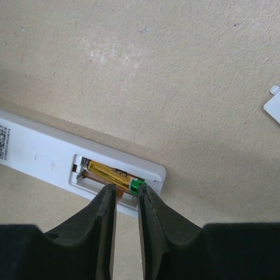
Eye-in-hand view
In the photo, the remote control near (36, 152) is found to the left of the gripper.
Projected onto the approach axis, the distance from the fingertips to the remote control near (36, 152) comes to 35 mm.
